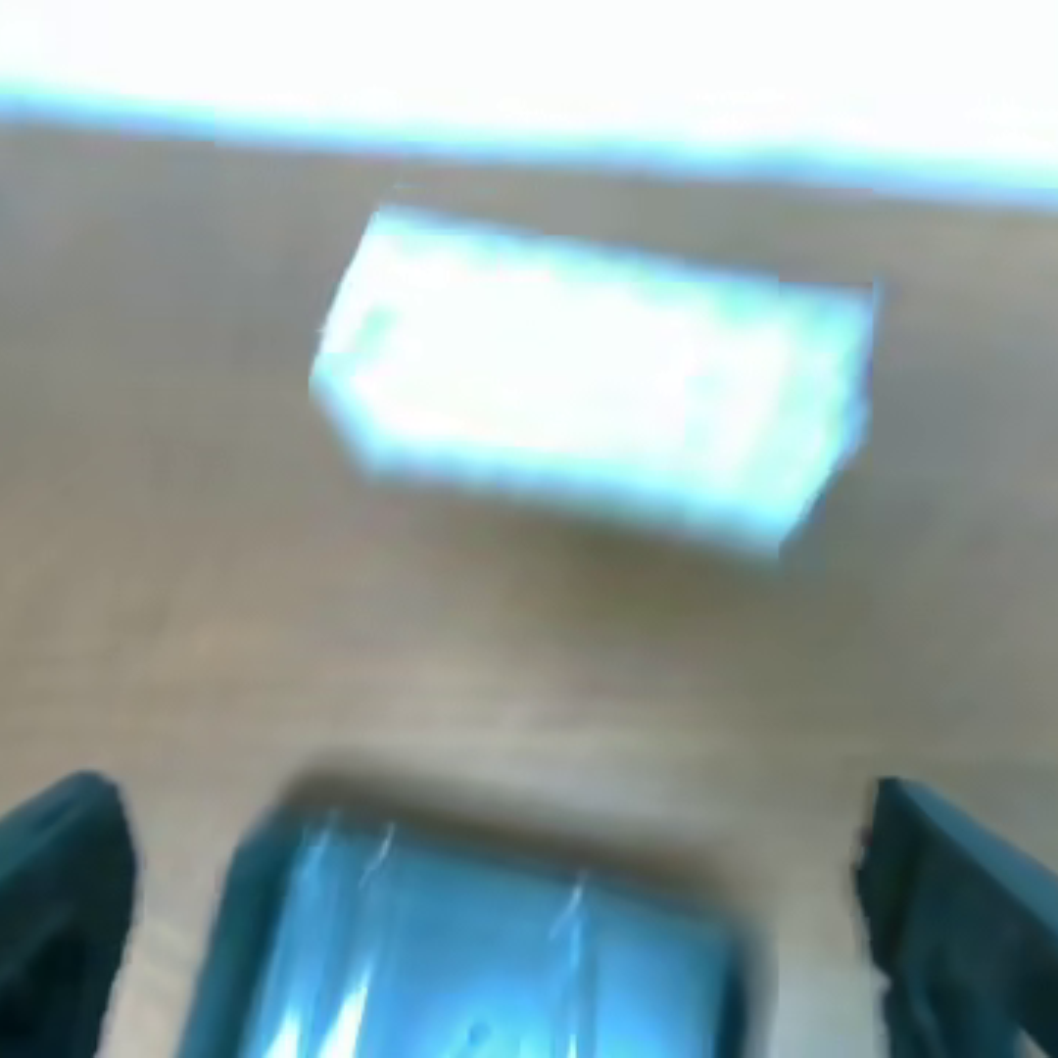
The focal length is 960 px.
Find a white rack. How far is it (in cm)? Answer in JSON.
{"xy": [586, 365], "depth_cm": 31.8}
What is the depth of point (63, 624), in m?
0.410
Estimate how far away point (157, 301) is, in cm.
45.4
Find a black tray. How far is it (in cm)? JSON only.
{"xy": [471, 927], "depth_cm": 35.0}
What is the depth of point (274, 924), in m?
0.351
